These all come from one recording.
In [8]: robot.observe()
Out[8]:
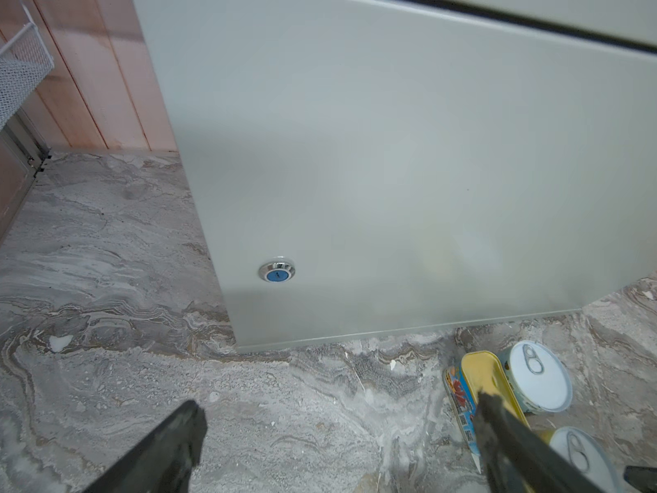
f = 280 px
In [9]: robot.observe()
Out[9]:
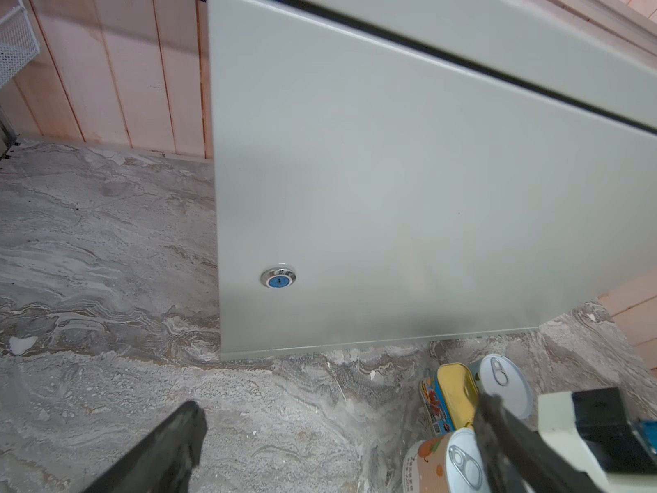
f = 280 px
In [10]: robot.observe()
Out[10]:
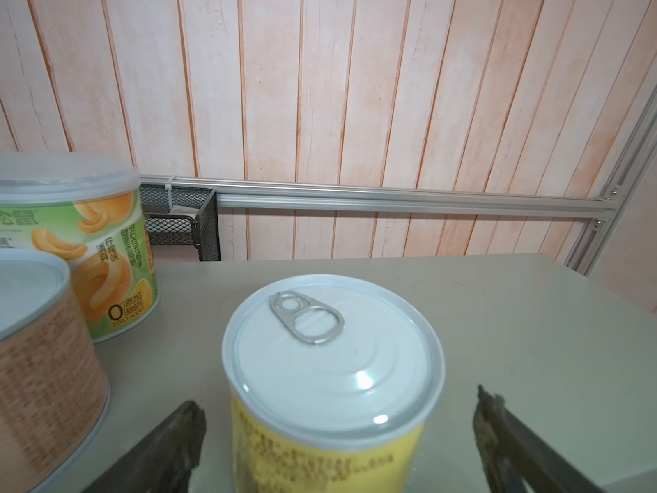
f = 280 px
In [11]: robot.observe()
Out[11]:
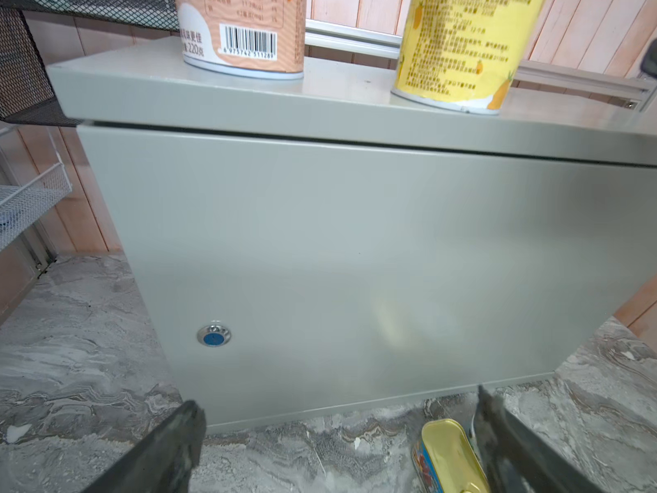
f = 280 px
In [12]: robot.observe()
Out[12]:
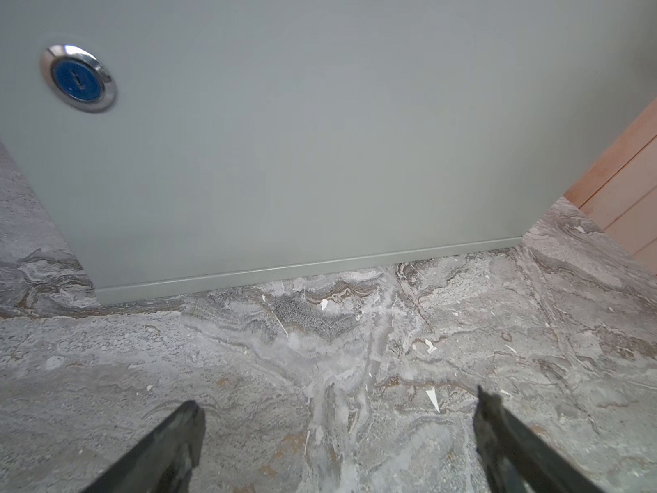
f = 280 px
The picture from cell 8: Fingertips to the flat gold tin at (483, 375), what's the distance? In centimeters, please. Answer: 30.2 centimeters.
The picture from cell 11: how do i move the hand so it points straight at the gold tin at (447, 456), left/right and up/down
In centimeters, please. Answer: 12.5 centimeters to the right / 23.5 centimeters down.
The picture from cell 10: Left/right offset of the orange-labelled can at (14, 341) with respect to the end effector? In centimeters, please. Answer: 9.9 centimeters to the left.
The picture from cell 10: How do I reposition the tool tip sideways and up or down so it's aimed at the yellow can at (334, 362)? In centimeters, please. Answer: 0.0 centimeters to the right / 1.9 centimeters up.
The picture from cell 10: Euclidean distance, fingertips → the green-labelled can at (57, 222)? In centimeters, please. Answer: 15.1 centimeters.
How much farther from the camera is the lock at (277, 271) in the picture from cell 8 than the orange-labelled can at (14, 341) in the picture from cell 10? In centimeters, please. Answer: 11.5 centimeters.
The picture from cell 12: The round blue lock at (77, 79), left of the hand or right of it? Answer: Left.
